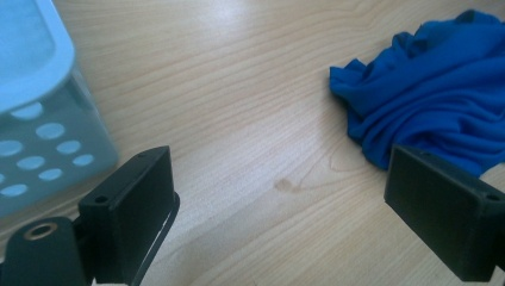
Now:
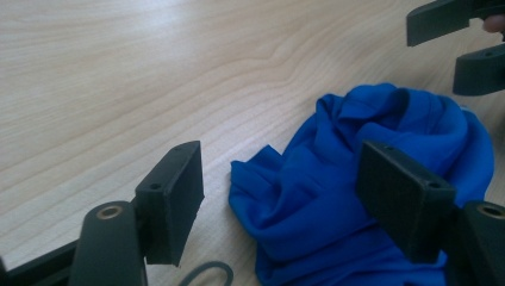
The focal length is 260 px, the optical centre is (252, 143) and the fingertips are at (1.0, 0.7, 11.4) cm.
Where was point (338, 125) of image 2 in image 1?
[411, 48]
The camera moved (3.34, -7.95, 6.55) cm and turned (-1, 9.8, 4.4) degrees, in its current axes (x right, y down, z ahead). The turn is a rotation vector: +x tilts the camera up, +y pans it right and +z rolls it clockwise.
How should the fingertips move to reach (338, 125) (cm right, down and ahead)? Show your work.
In image 1: (411, 48)
Lens distortion: small
Without the rotation = (411, 48) rotated by (1, -9.8, -4.4) degrees = (349, 41)
Disparity in y = 41 - 125 = -84 px
Pixels from centre = 41 - 143 = -102 px
Depth = (focal length * move down - pixels from centre * move ahead) / disparity = (260 * (-7.95) - (-102) * 6.55) / (-84) = (-2067 - (-668.1)) / (-84) = -1398.9 / (-84) = 16.7 cm
Right of the camera = (x - centre x) * depth / focal length = (338 - 252) * 16.7 / 260 = 5.5 cm
Down from the camera = (y - centre y) * depth / focal length = (125 - 143) * 16.7 / 260 = -1.2 cm
Offset = (right, down, depth) - fingertips = (5.5, -1.2, 16.7) - (1.0, 0.7, 11.4) = (4.5, -1.9, 5.3) cm
Between the fingers? no
